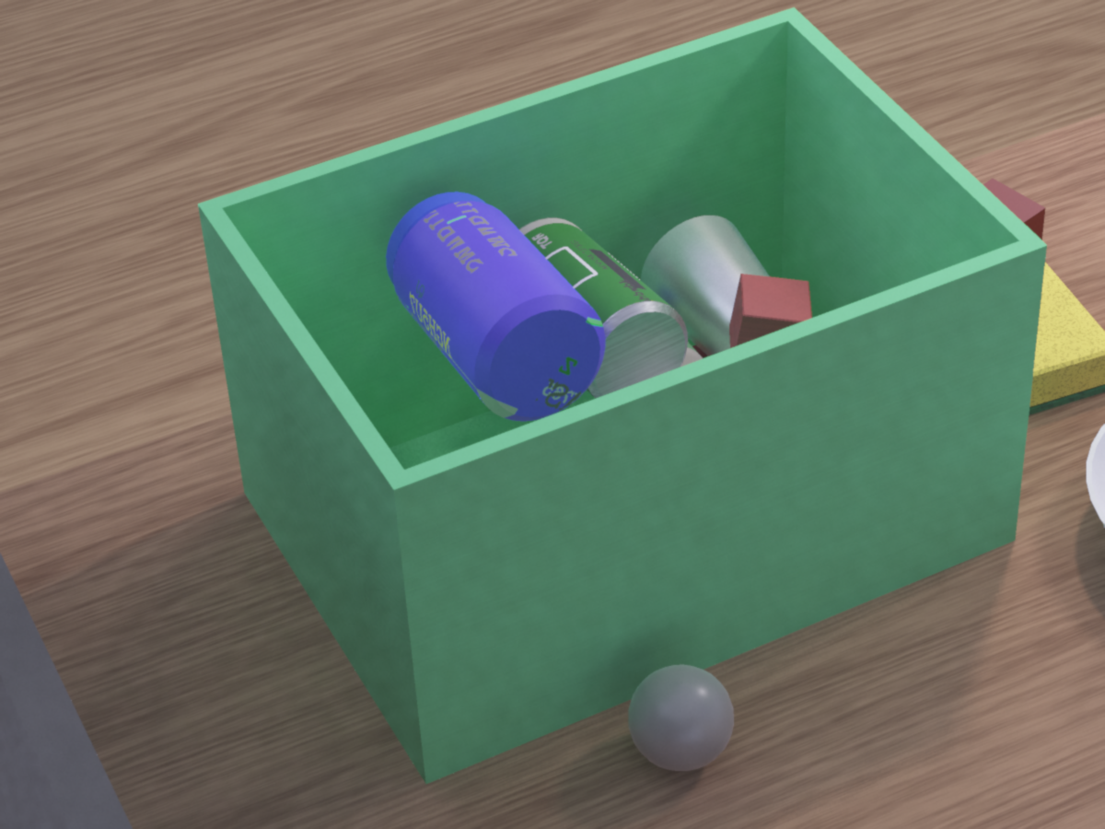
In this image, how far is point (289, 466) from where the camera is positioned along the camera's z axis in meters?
1.488

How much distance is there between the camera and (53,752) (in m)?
0.998

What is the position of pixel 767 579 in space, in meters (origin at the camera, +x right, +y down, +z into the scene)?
(0.118, 0.091, 1.480)

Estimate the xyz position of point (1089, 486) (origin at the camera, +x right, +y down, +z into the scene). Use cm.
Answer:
(30.8, 4.1, 153.9)

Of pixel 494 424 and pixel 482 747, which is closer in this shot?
pixel 482 747

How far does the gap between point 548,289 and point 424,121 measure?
1.809 meters

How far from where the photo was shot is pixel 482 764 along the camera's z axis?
4.779 feet

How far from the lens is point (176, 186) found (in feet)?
10.245

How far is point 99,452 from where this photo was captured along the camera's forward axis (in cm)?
278.9

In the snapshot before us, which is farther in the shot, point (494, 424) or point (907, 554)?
point (494, 424)

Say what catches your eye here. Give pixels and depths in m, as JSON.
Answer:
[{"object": "ball", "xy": [680, 718], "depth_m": 1.410}]

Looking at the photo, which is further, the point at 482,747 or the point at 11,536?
the point at 11,536

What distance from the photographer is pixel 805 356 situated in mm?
1383

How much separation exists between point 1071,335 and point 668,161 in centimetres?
27.2

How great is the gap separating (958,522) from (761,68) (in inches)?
11.63

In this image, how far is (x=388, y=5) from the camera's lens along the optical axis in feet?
11.109

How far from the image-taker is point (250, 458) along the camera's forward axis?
1.572 meters

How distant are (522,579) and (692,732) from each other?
4.87 inches
